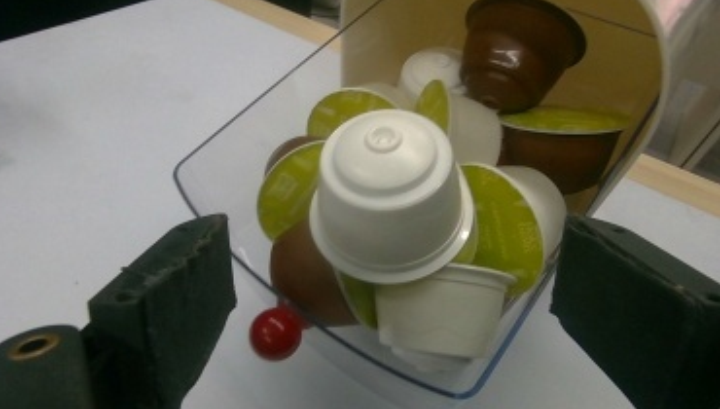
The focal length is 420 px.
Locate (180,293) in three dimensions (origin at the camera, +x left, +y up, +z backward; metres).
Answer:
(0.031, -0.015, -0.072)

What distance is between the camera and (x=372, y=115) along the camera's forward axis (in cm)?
12.1

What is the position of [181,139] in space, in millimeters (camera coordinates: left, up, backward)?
(158, 58, -374)

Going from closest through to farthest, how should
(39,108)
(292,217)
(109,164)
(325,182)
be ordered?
1. (325,182)
2. (292,217)
3. (109,164)
4. (39,108)

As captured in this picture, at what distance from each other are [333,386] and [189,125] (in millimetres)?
272

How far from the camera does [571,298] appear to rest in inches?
3.50

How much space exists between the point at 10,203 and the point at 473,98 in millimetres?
332

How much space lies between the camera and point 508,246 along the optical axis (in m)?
0.15

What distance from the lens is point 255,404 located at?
0.23 meters

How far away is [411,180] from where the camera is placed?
11.0cm

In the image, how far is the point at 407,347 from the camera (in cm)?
13.1

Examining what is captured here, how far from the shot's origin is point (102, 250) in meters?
0.28

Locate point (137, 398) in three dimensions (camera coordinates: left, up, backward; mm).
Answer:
(35, -30, -66)

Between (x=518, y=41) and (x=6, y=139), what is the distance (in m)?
0.41

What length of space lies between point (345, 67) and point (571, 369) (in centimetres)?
22.1

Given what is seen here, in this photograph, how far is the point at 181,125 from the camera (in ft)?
1.27

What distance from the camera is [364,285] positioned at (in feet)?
0.45

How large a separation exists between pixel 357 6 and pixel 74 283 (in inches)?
9.46

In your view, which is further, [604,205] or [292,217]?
[604,205]

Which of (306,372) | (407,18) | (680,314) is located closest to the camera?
(680,314)

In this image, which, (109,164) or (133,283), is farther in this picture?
(109,164)

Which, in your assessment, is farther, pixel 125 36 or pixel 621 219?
pixel 125 36

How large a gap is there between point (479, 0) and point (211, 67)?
0.36 metres
